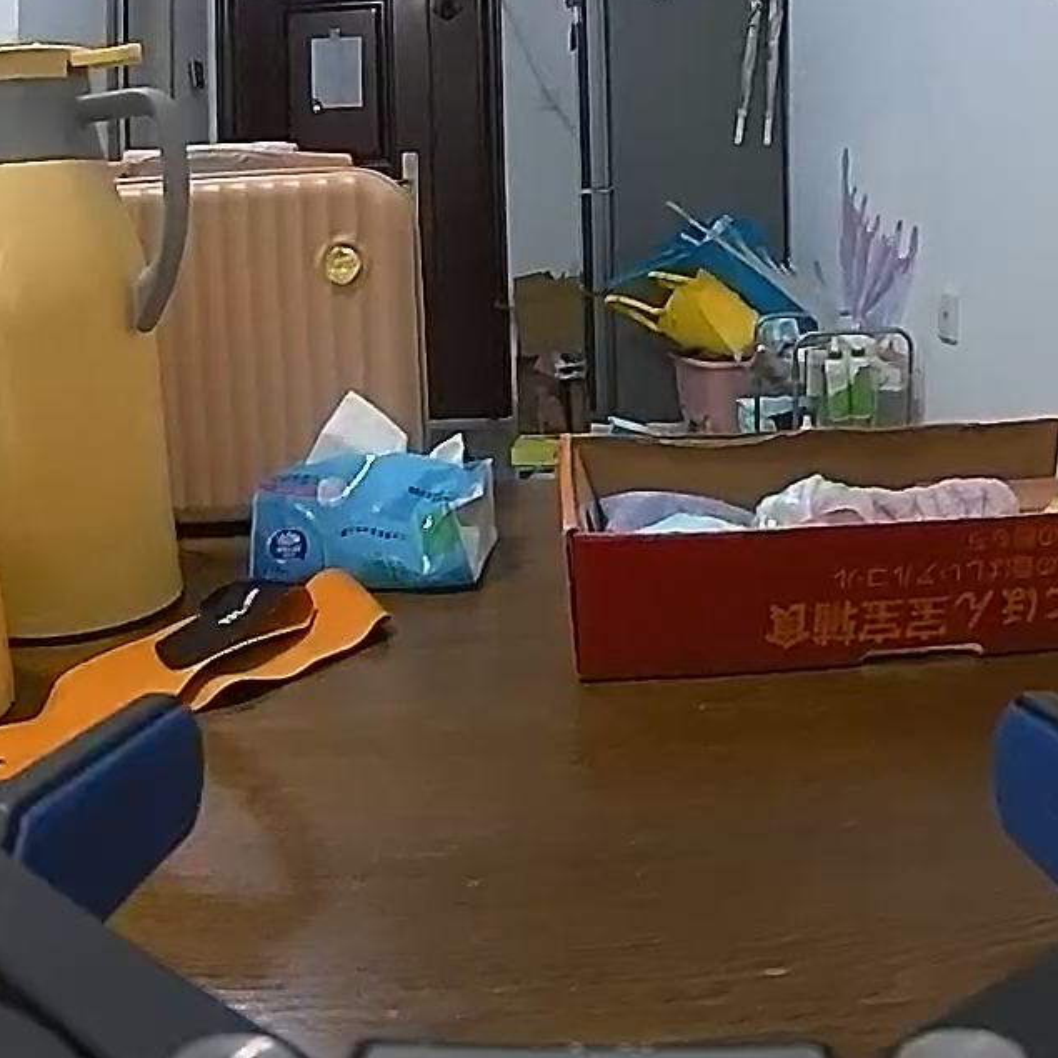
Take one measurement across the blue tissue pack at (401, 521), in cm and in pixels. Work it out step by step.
True size ~ 13.6 cm
Edge pixels: (252, 513), (494, 527)
Size in the image = sqrt((494 - 252)**2 + (527 - 513)**2) = 242 px
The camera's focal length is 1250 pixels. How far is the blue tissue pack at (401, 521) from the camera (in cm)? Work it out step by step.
Depth = focal length * true size / size in the image = 1250 * 13.6 / 242 = 70.2 cm
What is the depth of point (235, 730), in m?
0.494
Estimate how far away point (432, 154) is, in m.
4.865
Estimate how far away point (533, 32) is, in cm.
480.0
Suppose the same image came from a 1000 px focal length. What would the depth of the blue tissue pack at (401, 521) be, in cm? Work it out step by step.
Depth = focal length * true size / size in the image = 1000 * 13.6 / 242 = 56.2 cm
